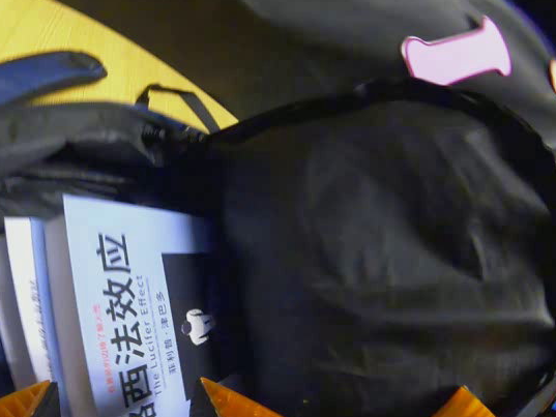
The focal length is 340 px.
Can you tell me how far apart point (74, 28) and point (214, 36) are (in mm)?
183

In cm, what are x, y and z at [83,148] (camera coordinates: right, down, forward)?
(-10.5, -4.2, 15.8)

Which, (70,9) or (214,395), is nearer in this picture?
(214,395)

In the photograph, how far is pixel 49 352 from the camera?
10.1 cm

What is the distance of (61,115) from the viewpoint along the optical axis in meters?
0.146

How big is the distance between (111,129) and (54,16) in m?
0.279

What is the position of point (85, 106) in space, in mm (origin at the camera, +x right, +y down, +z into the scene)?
(-102, -72, 156)

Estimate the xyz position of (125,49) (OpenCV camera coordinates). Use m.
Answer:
(-0.172, -0.251, 0.360)

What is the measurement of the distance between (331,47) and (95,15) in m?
0.317

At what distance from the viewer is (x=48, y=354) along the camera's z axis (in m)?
0.101

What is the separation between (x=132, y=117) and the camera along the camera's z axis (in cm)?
17.2

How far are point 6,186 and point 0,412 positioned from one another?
0.456 ft

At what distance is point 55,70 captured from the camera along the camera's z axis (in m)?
0.223

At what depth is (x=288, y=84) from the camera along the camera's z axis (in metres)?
0.501

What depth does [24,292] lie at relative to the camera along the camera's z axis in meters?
0.100

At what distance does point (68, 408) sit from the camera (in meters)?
0.099

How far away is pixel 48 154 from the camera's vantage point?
14.3cm

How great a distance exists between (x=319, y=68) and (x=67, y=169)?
0.423 m

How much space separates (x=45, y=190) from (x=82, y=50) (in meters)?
0.246
